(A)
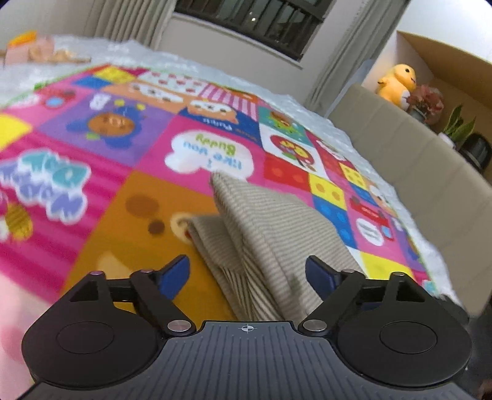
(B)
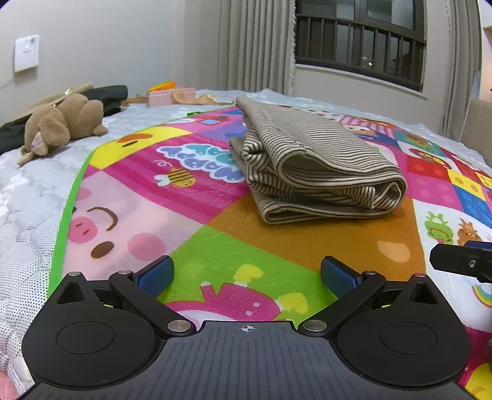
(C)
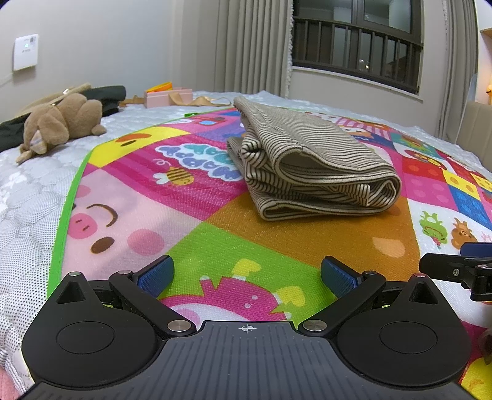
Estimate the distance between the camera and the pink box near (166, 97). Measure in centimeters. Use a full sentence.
The camera sees the pink box near (166, 97) at a depth of 82.2 centimeters.

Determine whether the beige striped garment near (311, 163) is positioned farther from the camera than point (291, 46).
nope

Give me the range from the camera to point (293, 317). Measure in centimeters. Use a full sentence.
Looking through the camera, point (293, 317) is about 12.0 centimeters away.

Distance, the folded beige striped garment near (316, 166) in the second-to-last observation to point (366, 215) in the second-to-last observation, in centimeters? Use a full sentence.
The folded beige striped garment near (316, 166) in the second-to-last observation and point (366, 215) in the second-to-last observation are 7.9 centimeters apart.

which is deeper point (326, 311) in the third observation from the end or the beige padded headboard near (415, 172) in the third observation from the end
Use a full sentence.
In terms of distance to the camera, between point (326, 311) in the third observation from the end and the beige padded headboard near (415, 172) in the third observation from the end the larger belongs to the beige padded headboard near (415, 172) in the third observation from the end.

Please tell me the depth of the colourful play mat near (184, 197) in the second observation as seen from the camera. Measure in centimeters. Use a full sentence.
The colourful play mat near (184, 197) in the second observation lies at roughly 22.9 centimeters from the camera.

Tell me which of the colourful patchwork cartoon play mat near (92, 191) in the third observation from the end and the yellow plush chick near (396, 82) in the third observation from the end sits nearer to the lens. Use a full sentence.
Between the yellow plush chick near (396, 82) in the third observation from the end and the colourful patchwork cartoon play mat near (92, 191) in the third observation from the end, the nearer to the camera turns out to be the colourful patchwork cartoon play mat.

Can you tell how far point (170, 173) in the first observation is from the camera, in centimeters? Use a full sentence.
Looking through the camera, point (170, 173) in the first observation is about 29.8 centimeters away.

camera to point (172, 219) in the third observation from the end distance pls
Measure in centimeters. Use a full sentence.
The depth of point (172, 219) in the third observation from the end is 24.3 centimeters.

